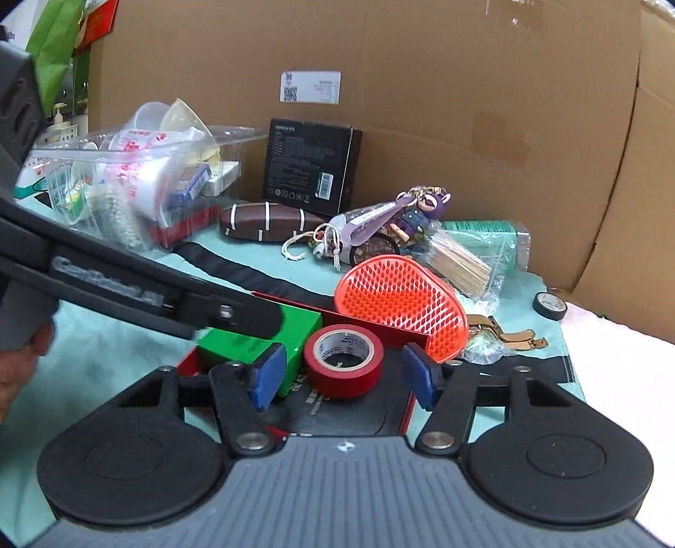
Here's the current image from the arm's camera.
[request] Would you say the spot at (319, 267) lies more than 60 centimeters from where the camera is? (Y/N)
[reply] N
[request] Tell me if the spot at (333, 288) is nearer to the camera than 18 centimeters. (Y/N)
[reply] N
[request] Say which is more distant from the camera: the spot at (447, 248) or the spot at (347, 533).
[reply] the spot at (447, 248)
